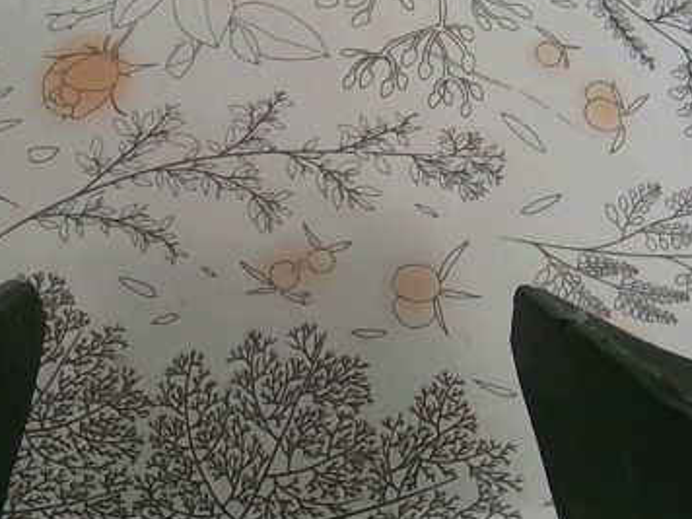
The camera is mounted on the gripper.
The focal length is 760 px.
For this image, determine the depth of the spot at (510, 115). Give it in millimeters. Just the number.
192

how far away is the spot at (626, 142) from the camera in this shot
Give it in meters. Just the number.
0.196

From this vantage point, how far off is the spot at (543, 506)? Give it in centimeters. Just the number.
17.5

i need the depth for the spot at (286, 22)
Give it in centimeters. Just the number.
18.8

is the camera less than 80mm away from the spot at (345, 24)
No.

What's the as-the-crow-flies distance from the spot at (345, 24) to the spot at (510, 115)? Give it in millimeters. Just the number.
47

